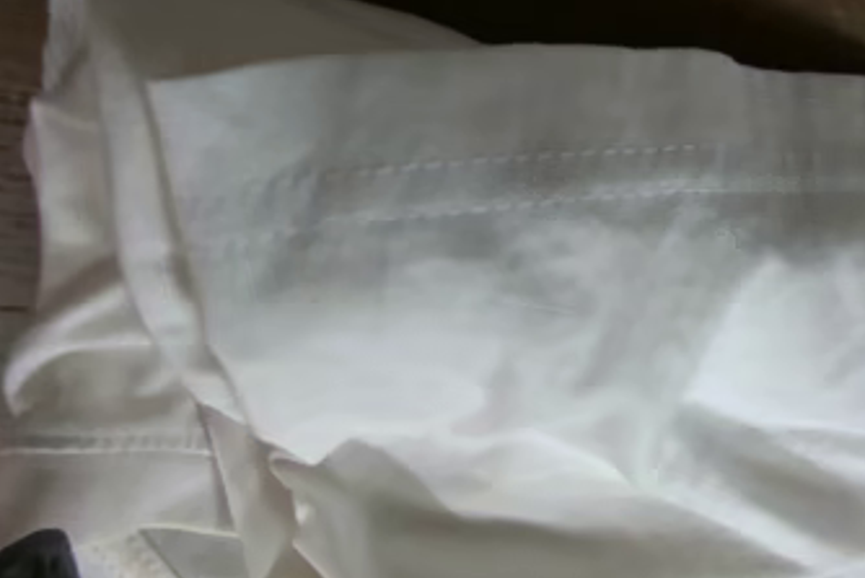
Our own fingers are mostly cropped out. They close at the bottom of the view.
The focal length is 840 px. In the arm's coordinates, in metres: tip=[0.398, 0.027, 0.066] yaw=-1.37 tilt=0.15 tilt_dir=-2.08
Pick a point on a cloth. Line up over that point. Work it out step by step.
Cloth: at (529, 348)
Going straight down, the gripper lands at: (462, 360)
Gap right in the picture ≈ 0.010 m
Gap up in the picture ≈ 0.000 m
Picture right, in the arm's axes = (cos(yaw), sin(yaw)) = (cos(-1.37), sin(-1.37)) = (0.199, -0.980)
Picture up, in the arm's axes = (-sin(yaw), cos(yaw)) = (0.980, 0.199)
Move = gap right × picture right + gap up × picture up = 0.010 × (0.199, -0.980) + 0.000 × (0.980, 0.199) = (0.002, -0.010) m
New position = tip + move = (0.398, 0.027) + (0.002, -0.010) = (0.400, 0.017) m
Distance to move = √(0.002² + (-0.010)²) = 0.010 m
Lined up already (within 0.02 m)? 0.010 < 0.02, so yes
